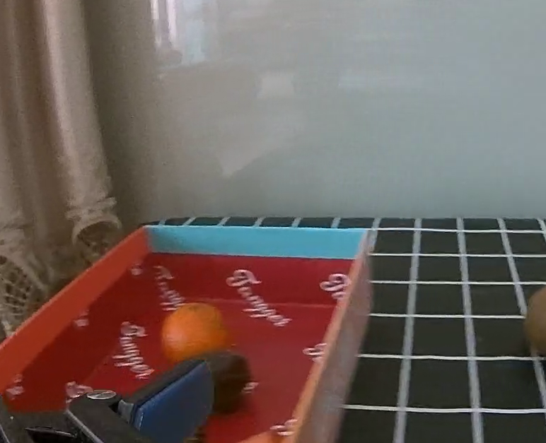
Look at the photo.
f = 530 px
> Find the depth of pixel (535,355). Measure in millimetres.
Close to 280 millimetres.
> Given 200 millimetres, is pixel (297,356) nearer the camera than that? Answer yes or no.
No
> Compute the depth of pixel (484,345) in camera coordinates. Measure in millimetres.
That's 297 millimetres.
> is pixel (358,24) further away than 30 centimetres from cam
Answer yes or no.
Yes
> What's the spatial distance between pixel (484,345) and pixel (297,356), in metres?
0.114 metres or so.
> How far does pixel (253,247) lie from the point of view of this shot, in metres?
Maybe 0.363 metres.
